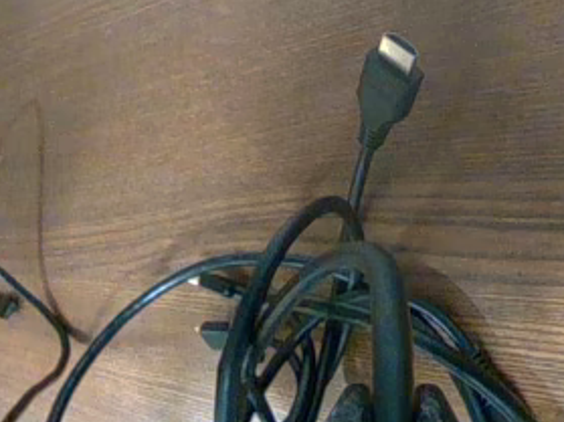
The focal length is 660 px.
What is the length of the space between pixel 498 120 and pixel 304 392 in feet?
0.437

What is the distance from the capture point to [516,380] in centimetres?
22.4

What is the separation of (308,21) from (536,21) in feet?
0.420

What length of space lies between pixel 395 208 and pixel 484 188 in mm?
44

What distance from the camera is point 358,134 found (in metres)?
0.288

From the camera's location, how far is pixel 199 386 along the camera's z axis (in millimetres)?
363

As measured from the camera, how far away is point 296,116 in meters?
0.326

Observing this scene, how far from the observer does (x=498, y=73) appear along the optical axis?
241 mm

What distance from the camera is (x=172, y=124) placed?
0.409 metres

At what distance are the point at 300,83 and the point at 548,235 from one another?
6.04 inches

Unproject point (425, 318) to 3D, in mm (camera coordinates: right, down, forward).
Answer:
(55, 41, 246)

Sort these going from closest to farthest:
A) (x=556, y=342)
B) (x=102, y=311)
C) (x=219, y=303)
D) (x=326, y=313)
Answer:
(x=556, y=342) < (x=326, y=313) < (x=219, y=303) < (x=102, y=311)

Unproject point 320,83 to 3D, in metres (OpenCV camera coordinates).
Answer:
(0.019, -0.061, 0.314)

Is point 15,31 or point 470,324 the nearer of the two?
point 470,324

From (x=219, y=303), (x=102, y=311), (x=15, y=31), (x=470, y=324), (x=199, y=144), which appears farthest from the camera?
(x=15, y=31)

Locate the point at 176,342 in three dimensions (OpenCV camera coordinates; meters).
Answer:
(-0.056, 0.073, 0.383)

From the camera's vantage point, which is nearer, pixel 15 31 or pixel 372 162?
pixel 372 162

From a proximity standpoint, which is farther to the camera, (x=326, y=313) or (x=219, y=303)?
(x=219, y=303)

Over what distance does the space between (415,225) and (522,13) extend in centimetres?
9.3

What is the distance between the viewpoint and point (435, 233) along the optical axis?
25.6 cm

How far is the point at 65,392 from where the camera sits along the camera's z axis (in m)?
0.436

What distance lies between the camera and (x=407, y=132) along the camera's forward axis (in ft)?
0.890

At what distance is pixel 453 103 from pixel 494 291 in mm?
76
